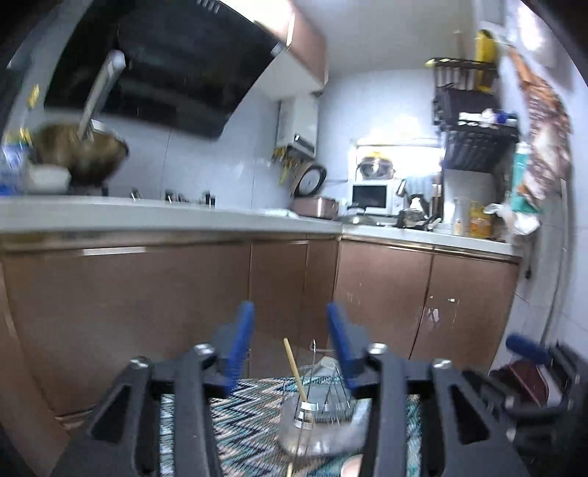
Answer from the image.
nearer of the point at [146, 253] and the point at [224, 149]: The point at [146, 253].
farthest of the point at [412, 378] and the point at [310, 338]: The point at [310, 338].
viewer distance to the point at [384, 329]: 38 in.
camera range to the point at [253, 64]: 30 in.
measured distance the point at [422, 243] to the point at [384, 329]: 17 in.
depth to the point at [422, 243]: 34 in.
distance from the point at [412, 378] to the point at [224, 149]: 50 in.
